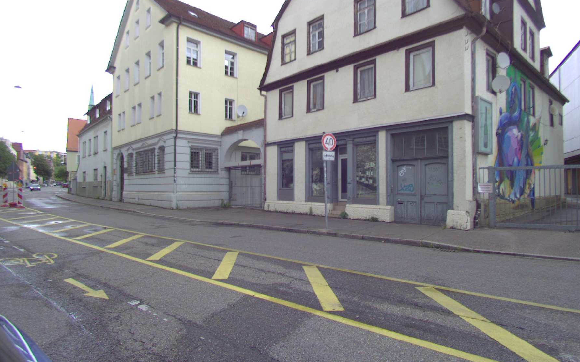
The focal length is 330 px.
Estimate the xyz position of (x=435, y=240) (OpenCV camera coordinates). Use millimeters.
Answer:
(3909, 1550, 8886)

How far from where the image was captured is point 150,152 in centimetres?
2141

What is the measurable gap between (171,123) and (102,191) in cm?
1522

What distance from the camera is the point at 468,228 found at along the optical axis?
33.8ft

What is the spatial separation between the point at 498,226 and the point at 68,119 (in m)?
66.6

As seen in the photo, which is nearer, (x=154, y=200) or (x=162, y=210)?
(x=162, y=210)

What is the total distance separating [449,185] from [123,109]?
23508 millimetres

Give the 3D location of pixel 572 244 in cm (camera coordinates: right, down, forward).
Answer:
(688, 150, 815)

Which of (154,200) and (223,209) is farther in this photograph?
(154,200)

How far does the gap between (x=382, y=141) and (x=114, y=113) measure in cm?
2320

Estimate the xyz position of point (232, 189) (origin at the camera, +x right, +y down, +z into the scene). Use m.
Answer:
(-3.81, 0.51, 21.23)

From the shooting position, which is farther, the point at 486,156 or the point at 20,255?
the point at 486,156

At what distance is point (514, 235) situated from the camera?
9492 mm

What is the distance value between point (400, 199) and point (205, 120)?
12.9m

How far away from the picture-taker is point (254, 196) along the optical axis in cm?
2281

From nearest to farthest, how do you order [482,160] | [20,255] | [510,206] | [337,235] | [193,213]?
[20,255], [337,235], [482,160], [510,206], [193,213]

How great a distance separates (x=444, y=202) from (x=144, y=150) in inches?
736

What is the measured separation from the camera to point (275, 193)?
56.0ft

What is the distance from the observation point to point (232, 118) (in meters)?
21.6

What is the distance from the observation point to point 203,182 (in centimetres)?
2011

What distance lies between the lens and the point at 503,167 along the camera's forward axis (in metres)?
13.0

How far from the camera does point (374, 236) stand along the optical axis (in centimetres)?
958

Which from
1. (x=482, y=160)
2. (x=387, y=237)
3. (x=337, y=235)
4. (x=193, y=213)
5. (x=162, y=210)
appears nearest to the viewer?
(x=387, y=237)
